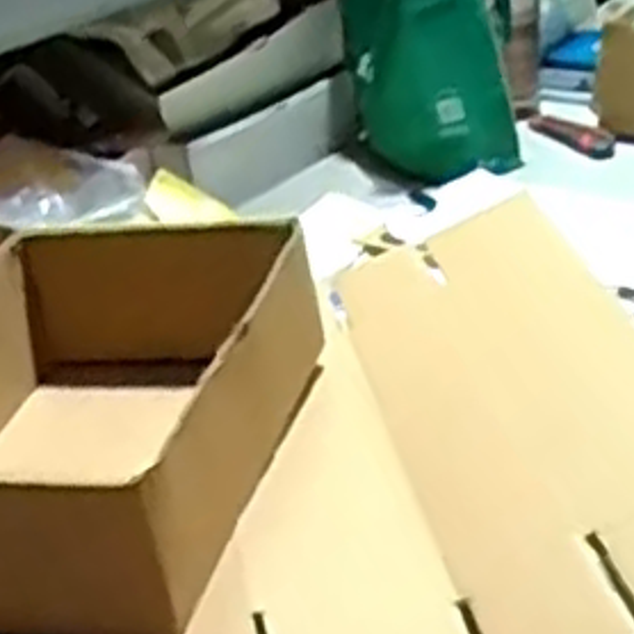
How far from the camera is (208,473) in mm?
684

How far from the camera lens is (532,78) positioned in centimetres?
166.6

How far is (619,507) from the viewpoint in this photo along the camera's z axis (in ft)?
2.261

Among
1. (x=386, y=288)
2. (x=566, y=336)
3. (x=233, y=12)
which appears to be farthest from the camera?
(x=233, y=12)

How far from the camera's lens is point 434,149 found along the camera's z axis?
144.8 cm

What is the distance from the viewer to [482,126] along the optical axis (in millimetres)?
1436

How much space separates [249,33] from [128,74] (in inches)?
6.40

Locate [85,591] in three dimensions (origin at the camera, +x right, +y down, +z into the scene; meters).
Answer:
(-0.118, 0.140, 0.660)

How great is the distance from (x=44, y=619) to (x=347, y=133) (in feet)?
3.126

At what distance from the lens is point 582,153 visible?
1.512 meters

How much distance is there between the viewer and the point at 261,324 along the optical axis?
29.92 inches

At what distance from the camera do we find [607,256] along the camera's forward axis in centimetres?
142.9

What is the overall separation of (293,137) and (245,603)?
90.2cm

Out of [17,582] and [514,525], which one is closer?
[17,582]

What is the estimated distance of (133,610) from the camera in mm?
663

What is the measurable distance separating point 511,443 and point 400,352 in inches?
6.93

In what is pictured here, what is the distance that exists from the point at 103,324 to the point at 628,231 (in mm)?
732

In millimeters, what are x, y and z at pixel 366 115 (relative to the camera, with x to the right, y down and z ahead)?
(57, -229, 1494)

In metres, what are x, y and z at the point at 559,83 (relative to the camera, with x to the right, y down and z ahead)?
(0.316, -0.303, 1.688)

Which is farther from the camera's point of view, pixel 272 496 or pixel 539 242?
pixel 539 242

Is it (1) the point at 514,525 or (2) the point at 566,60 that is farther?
(2) the point at 566,60

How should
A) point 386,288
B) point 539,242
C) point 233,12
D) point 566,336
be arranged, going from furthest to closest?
point 233,12, point 386,288, point 539,242, point 566,336

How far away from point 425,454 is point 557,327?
12.3 cm
